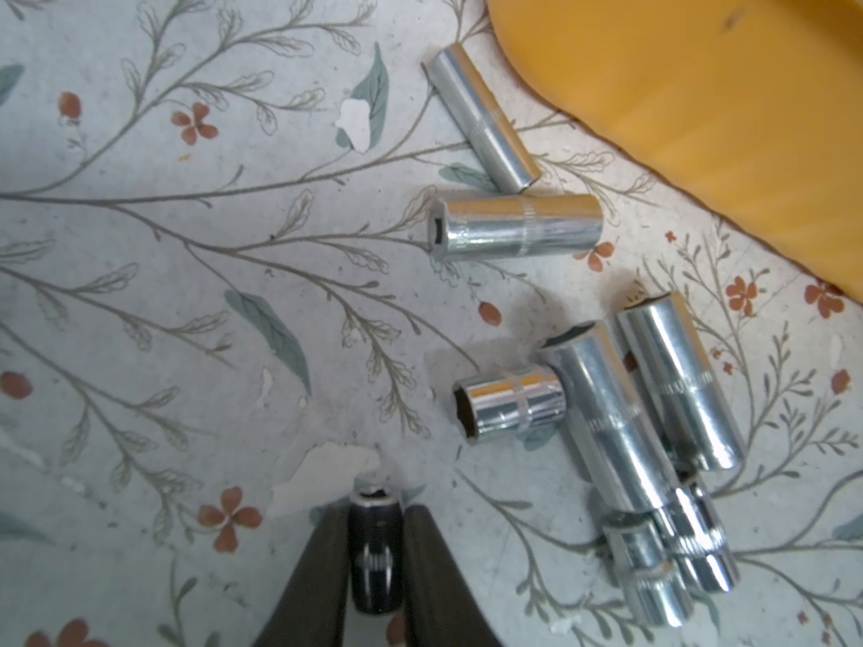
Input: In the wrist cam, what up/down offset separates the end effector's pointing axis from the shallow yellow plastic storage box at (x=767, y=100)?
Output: up: 0.093 m
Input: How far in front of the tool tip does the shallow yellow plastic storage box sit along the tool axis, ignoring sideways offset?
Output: 0.035 m
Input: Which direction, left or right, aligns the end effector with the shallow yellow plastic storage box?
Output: right
